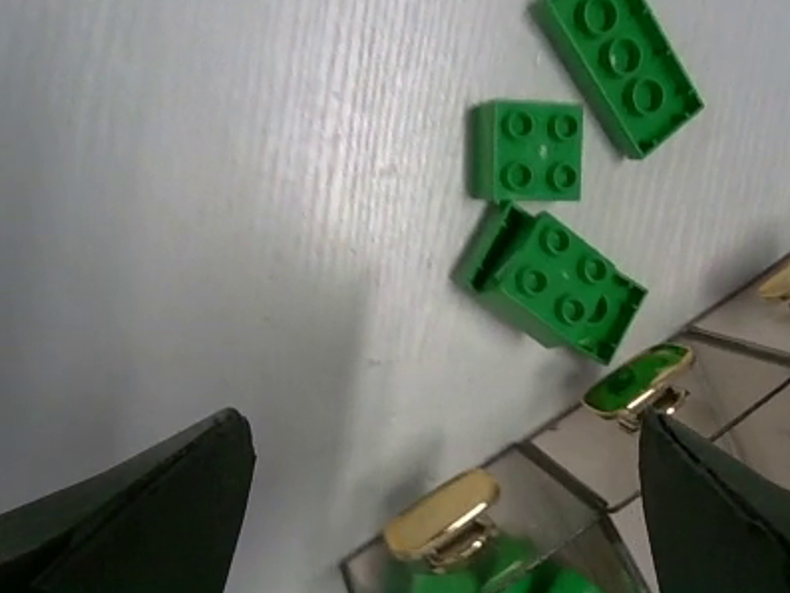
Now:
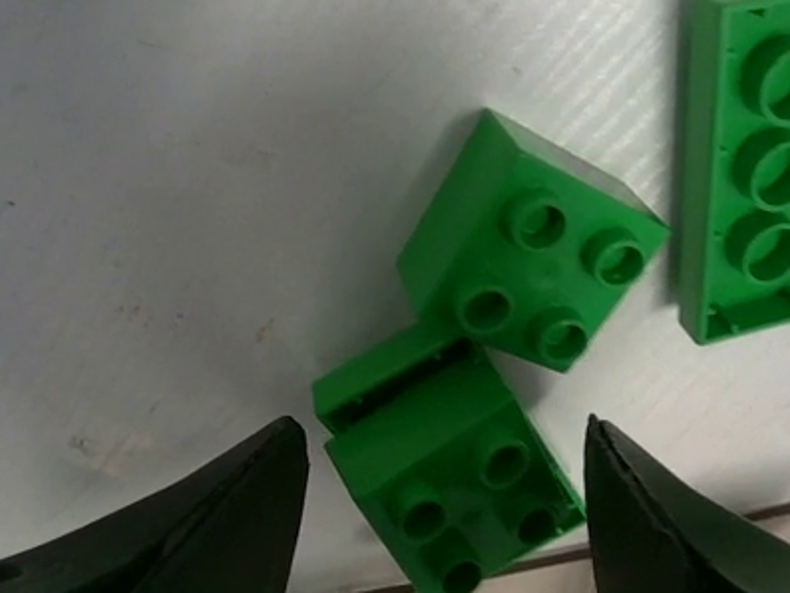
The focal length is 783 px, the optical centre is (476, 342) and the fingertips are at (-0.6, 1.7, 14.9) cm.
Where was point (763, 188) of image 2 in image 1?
[623, 68]
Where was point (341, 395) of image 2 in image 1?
[474, 268]
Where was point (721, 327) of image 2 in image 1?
[647, 145]
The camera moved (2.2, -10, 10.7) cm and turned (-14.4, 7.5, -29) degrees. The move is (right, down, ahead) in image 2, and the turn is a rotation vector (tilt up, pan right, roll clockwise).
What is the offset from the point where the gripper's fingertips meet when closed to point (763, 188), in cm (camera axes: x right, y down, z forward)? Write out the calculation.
In image 1: (623, 68)
Lens distortion: small
Corrected for the turn = (623, 68) rotated by (14.4, -7.5, 29) degrees = (708, -64)
Parallax in y = -64 - 188 = -252 px
Pixels from centre = -64 - 342 = -406 px
Depth = (focal length * move down - pixels from centre * move ahead) / parallax = (783 * (-10) - (-406) * 10.7) / (-252) = (-7830 - (-4344.2)) / (-252) = -3485.8 / (-252) = 13.8 cm
Right of the camera = (x - centre x) * depth / focal length = (763 - 476) * 13.8 / 783 = 5.1 cm
Down from the camera = (y - centre y) * depth / focal length = (188 - 342) * 13.8 / 783 = -2.7 cm
From the fingertips = (right, down, depth) - fingertips = (5.1, -2.7, 13.8) - (-0.6, 1.7, 14.9) = (5.7, -4.4, -1.1) cm
Is that point where the fingertips would close? no
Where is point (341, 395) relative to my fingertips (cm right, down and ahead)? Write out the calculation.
In image 1: (474, 268)
Lens distortion: small
Corrected for the turn = (474, 268) rotated by (14.4, -7.5, 29) degrees = (462, 50)
Parallax in y = 50 - 395 = -345 px
Pixels from centre = 50 - 342 = -292 px
Depth = (focal length * move down - pixels from centre * move ahead) / parallax = (783 * (-10) - (-292) * 10.7) / (-345) = (-7830 - (-3124.4)) / (-345) = -4705.6 / (-345) = 13.6 cm
Right of the camera = (x - centre x) * depth / focal length = (341 - 476) * 13.6 / 783 = -2.3 cm
Down from the camera = (y - centre y) * depth / focal length = (395 - 342) * 13.6 / 783 = 0.9 cm
From the fingertips = (right, down, depth) - fingertips = (-2.3, 0.9, 13.6) - (-0.6, 1.7, 14.9) = (-1.7, -0.8, -1.3) cm
Is that point where the fingertips would close? maybe
